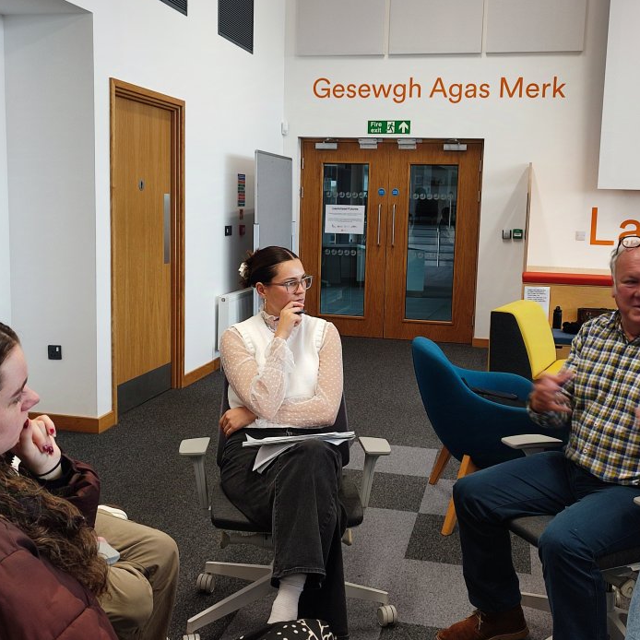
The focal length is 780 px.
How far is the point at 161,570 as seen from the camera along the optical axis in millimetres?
2100

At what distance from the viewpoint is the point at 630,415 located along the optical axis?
7.54 ft

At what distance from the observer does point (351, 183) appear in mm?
7993

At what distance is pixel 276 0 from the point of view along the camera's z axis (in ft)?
24.4

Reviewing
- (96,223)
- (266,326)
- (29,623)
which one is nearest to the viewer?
(29,623)

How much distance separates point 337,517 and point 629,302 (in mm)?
1100

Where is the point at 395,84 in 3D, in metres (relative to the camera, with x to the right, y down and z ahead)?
(0.74, -2.31, 7.58)

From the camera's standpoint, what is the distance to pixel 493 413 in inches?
123

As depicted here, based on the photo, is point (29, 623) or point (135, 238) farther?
point (135, 238)

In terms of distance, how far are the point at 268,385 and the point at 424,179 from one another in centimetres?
560

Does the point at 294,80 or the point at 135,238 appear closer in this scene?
the point at 135,238

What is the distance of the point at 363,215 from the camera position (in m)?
8.00

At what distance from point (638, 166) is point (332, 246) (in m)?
3.03

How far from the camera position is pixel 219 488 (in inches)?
100

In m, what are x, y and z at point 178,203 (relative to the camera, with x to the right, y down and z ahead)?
(-1.04, -0.86, 5.66)

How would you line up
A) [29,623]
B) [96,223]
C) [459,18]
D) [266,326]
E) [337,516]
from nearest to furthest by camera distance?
[29,623], [337,516], [266,326], [96,223], [459,18]

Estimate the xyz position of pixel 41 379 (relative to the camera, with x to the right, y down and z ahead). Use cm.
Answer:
(-169, 36, 470)

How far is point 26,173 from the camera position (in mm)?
4505

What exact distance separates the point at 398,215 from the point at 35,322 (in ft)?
14.0

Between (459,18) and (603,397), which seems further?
(459,18)

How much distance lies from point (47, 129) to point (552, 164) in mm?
4759

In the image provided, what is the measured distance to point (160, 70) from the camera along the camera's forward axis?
205 inches

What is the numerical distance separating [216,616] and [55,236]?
279 centimetres
